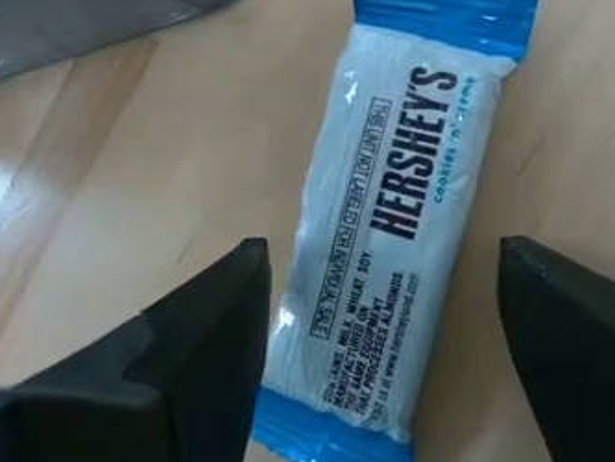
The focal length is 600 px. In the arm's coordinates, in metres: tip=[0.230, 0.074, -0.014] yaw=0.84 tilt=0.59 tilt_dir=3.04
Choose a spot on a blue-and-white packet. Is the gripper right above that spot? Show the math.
Blue-and-white packet: at (401, 217)
Where the gripper would land: (389, 263)
Gap right in the image ≈ 0.007 m
Gap up in the image ≈ 0.007 m
Image right, in the arm's axes = (cos(yaw), sin(yaw)) = (cos(0.84), sin(0.84)) = (0.667, 0.745)
Image up, in the arm's axes = (-sin(yaw), cos(yaw)) = (-0.745, 0.667)
Move = gap right × image right + gap up × image up = 0.007 × (0.667, 0.745) + 0.007 × (-0.745, 0.667) = (-0.001, 0.010) m
Goal = tip + move = (0.230, 0.074) + (-0.001, 0.010) = (0.229, 0.084) m
Length of the move = √((-0.001)² + 0.010²) = 0.010 m
Lined up (within 0.02 m)? 0.010 < 0.02, so yes
